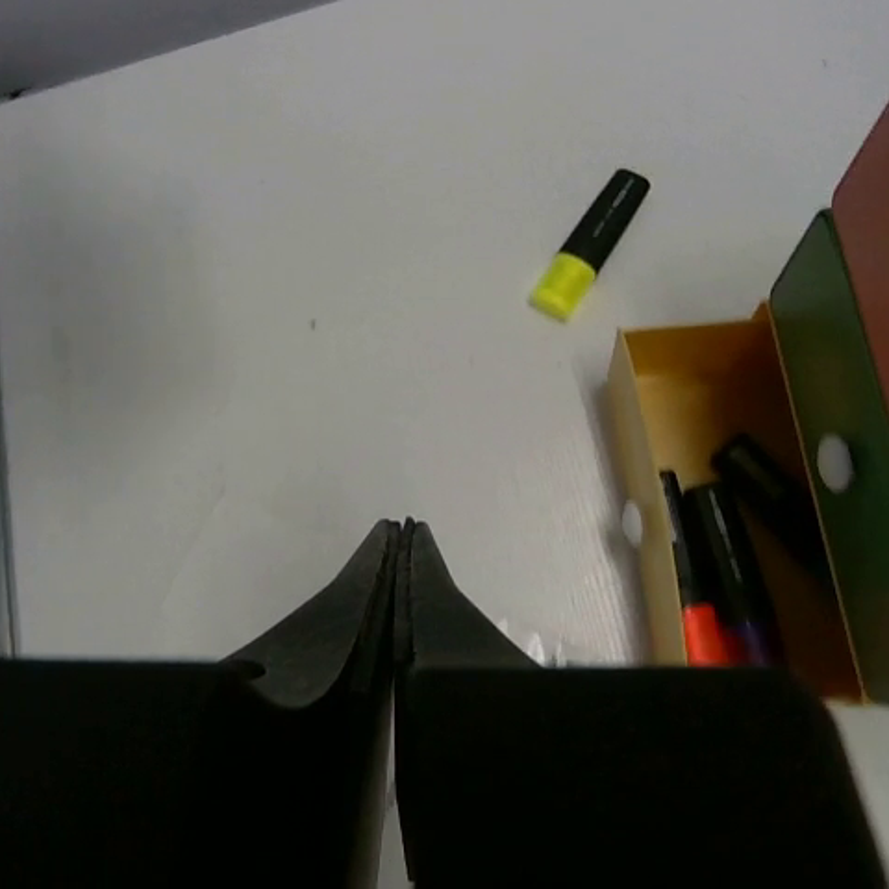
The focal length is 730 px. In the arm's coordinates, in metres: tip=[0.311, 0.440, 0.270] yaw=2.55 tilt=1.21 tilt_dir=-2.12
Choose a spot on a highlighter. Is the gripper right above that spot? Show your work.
Highlighter: pixel (578, 260)
Where the gripper would land: (471, 634)
Error right in the image ≈ 0.065 m
Error up in the image ≈ 0.212 m
Image right, in the arm's axes = (cos(yaw), sin(yaw)) = (cos(2.55), sin(2.55)) = (-0.830, 0.558)
Image up, in the arm's axes = (-sin(yaw), cos(yaw)) = (-0.558, -0.830)
Move = error right × image right + error up × image up = 0.065 × (-0.830, 0.558) + 0.212 × (-0.558, -0.830) = (-0.172, -0.140) m
Target = tip + move = (0.311, 0.440) + (-0.172, -0.140) = (0.139, 0.300) m
Distance to move = √((-0.172)² + (-0.140)²) = 0.222 m
Lined up (within 0.02 m)? 0.222 ≥ 0.02, so no
